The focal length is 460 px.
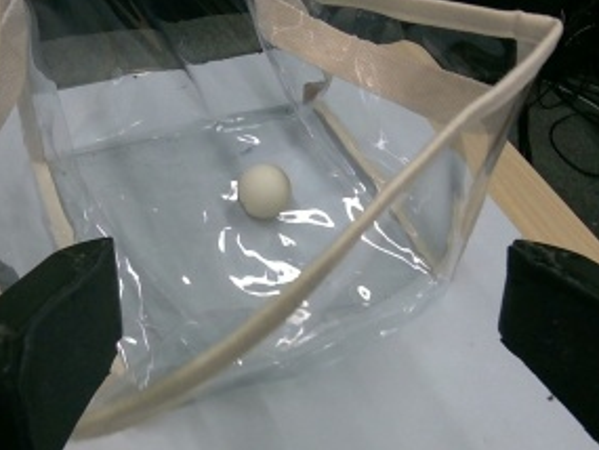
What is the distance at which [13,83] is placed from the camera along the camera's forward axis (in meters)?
0.177

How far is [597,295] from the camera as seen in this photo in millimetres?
74

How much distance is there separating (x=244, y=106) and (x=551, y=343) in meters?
0.353

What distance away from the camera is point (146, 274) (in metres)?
0.299

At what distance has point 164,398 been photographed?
0.108 metres

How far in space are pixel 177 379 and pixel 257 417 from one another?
17.9cm

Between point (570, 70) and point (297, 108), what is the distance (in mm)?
1648

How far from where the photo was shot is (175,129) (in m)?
0.371

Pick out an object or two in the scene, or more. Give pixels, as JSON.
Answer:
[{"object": "walls", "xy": [398, 198]}]

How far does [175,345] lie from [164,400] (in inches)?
7.09

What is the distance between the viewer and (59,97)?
35.8 centimetres

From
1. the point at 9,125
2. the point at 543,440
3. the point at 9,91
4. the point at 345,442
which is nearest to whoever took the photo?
the point at 9,91

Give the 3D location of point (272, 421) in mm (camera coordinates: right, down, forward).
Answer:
(-17, 118, 270)

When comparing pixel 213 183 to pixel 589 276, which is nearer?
pixel 589 276

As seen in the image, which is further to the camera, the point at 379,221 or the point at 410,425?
the point at 379,221

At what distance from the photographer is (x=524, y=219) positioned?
43.1cm

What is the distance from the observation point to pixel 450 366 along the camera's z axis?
316mm

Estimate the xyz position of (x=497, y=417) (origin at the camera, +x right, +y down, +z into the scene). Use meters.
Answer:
(0.129, 0.127, 0.305)
